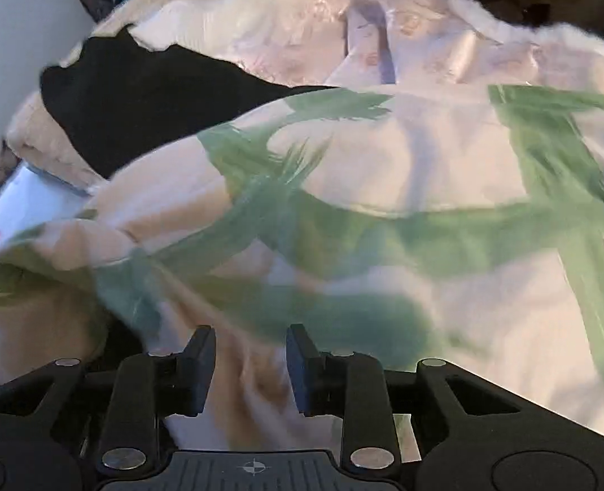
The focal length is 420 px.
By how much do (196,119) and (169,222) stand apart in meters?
0.119

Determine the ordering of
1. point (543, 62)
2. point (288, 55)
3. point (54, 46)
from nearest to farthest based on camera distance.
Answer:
point (543, 62) → point (288, 55) → point (54, 46)

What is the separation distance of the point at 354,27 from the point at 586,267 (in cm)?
31.9

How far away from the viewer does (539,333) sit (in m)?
0.167

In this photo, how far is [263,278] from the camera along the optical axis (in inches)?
8.55

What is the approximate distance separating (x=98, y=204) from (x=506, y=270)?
25.9cm

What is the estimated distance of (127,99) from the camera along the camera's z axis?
35.8cm

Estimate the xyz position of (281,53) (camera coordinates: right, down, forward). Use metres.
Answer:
(-0.016, -0.188, 0.390)

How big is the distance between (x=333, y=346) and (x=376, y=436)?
4.80 inches

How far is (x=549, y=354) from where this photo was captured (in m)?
0.161

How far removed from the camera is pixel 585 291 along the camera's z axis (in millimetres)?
177

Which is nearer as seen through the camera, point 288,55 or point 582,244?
point 582,244

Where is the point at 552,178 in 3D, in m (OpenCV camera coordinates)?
(0.142, -0.036, 0.208)

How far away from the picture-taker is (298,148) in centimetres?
24.0

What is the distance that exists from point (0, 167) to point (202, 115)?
5.164 ft

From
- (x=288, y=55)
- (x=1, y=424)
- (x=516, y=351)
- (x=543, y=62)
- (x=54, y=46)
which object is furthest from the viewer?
(x=54, y=46)

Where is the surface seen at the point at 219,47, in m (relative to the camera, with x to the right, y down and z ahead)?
(-0.080, -0.203, 0.397)

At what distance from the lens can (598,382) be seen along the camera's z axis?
0.154 meters

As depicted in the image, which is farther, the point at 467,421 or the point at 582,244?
the point at 582,244

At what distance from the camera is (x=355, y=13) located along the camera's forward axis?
405mm

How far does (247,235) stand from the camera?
0.756 feet

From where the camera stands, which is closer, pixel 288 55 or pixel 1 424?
pixel 1 424

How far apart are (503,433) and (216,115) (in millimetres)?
313
